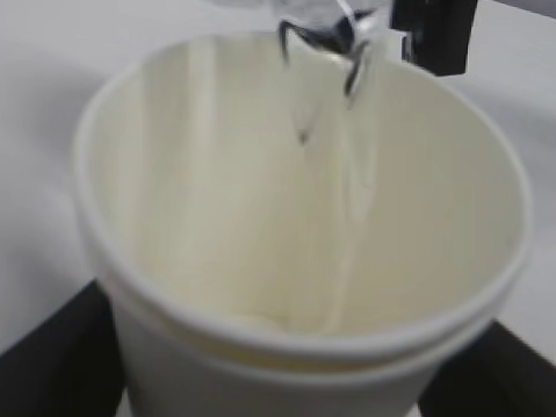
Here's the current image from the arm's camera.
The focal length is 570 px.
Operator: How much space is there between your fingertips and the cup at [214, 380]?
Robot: 5.3cm
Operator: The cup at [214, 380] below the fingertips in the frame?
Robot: yes
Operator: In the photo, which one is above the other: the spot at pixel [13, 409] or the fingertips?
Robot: the fingertips
